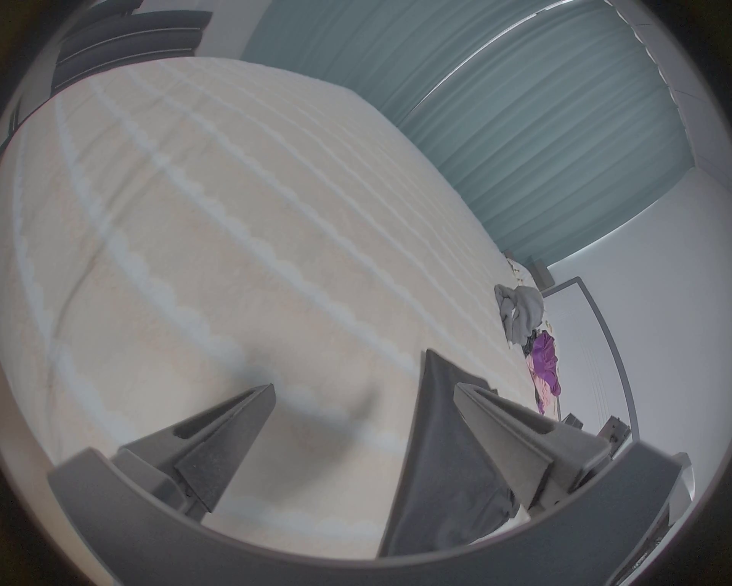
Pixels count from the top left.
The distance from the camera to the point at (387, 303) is 8.4 inches.
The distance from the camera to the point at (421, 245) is 12.9 inches.
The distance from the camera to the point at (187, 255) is 4.2 inches.
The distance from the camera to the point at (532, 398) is 18.4 inches.
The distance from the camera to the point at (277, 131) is 8.8 inches.
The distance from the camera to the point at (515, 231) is 52.4 inches.
